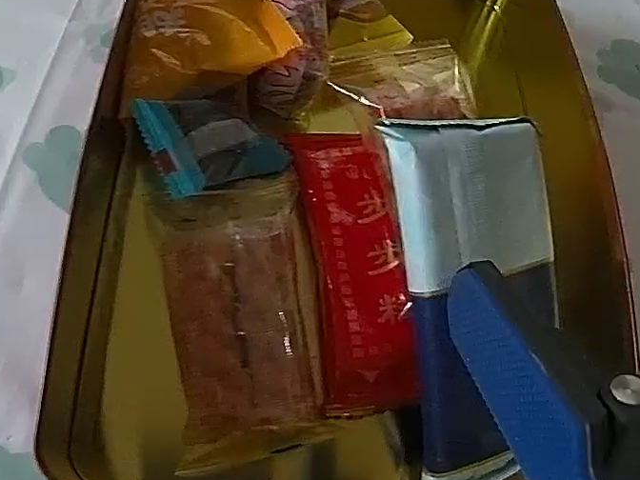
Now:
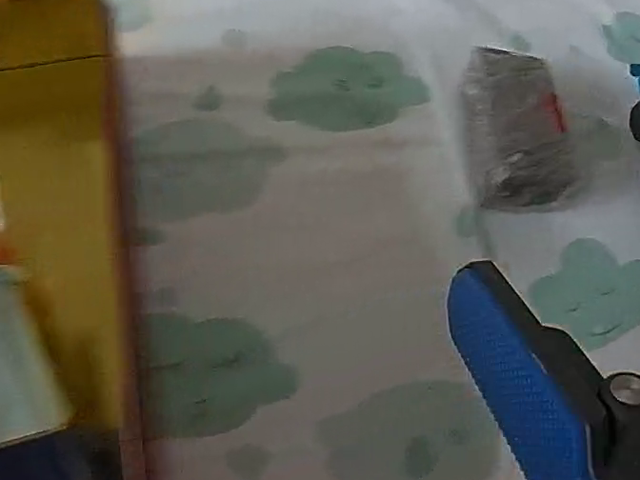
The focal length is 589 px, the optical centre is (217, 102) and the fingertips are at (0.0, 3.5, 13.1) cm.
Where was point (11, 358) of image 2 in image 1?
[537, 194]
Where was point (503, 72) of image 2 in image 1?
out of view
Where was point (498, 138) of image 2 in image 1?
out of view
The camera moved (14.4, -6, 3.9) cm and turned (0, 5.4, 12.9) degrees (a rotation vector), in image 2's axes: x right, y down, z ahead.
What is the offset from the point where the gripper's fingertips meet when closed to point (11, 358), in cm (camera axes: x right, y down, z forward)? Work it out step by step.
In image 1: (537, 194)
Lens distortion: too large to triangulate
Estimated depth ~ 13.6 cm
Right of the camera ~ -5.3 cm
Down from the camera ~ 6.7 cm
Offset = (right, down, depth) - fingertips = (-5.3, 6.7, 13.6) - (0.0, 3.5, 13.1) = (-5.3, 3.2, 0.5) cm
Would the fingertips close on that exact spot? no
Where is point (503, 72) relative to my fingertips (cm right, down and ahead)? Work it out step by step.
In image 1: out of view, so can't triangulate
Estimated depth ~ 21.1 cm
Right of the camera ~ 11.2 cm
Down from the camera ~ -1.2 cm
Offset = (right, down, depth) - fingertips = (11.2, -1.2, 21.1) - (0.0, 3.5, 13.1) = (11.2, -4.7, 8.0) cm
Would the fingertips close on that exact spot? no
